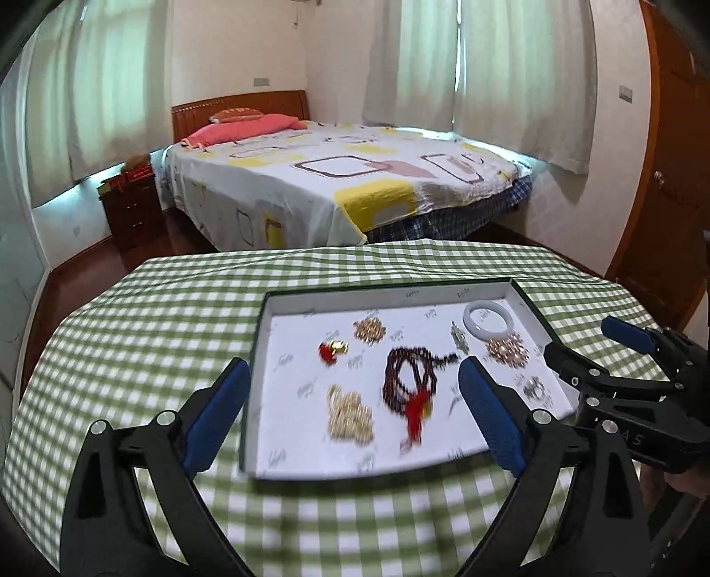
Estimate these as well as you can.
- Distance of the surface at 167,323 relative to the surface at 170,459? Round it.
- 33 cm
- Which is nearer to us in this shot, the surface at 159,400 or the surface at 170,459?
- the surface at 170,459
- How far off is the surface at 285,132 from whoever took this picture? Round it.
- 168 cm
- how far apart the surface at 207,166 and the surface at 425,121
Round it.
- 138 cm
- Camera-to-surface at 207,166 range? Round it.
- 92 cm
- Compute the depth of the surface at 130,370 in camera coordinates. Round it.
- 23 cm
